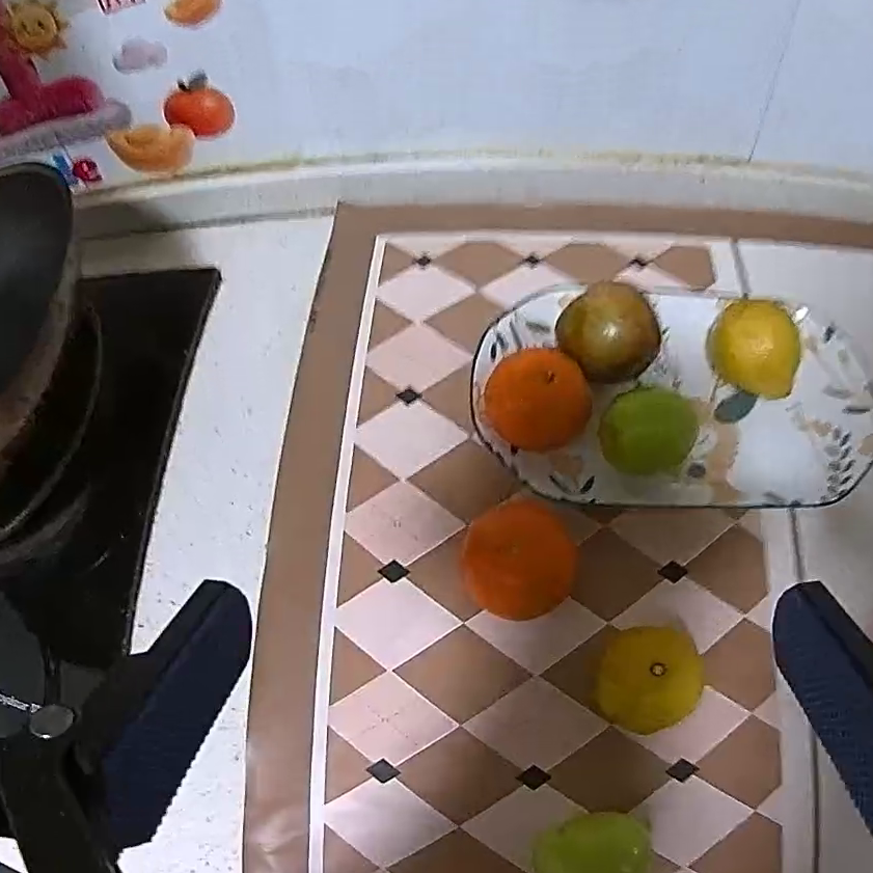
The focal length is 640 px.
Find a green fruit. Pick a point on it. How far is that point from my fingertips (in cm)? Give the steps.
Where the fingertips would meet: pixel (508, 564), depth ≈ 13.1 cm
Green fruit: pixel (648, 431), depth ≈ 35.3 cm
Forward = object depth − fingertip depth = 35.3 − 13.1 = 22.2 cm
Right of the fingertips ≈ 7.8 cm
Down from the fingertips ≈ -1.6 cm
Distance = √(forward² + right² + down²) = √(22.2² + 7.8² + (-1.6)²) = 23.6 cm
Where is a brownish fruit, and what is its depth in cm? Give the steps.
Pixel: (606, 329)
Edges: (578, 296), (646, 369)
Span in the image = √((646 − 578)² + (369 − 296)²) = 100 px
True span ≈ 6.2 cm
Distance from the camera = focal length × true span ÷ span in the image = 640 × 6.2 ÷ 100 = 39.7 cm
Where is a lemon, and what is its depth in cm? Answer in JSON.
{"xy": [755, 350], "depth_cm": 37.8}
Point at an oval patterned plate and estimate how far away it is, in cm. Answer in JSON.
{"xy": [838, 443], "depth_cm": 39.5}
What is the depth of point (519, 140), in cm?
47.9
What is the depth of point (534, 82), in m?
0.429
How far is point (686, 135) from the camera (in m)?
0.466
